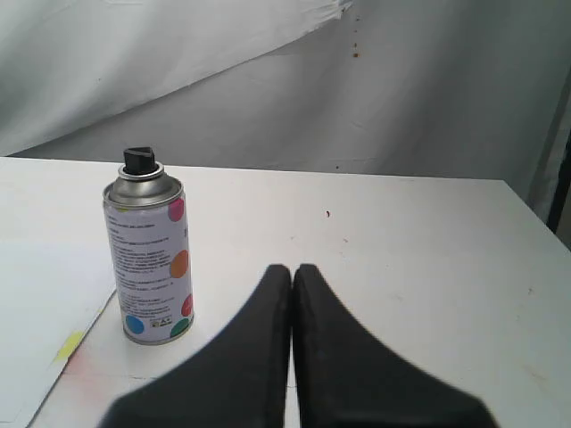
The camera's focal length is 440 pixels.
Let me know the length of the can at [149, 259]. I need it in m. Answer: 0.165 metres
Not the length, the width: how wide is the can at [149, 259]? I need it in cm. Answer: 5.8 centimetres
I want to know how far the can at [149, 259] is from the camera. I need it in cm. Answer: 33.4 centimetres
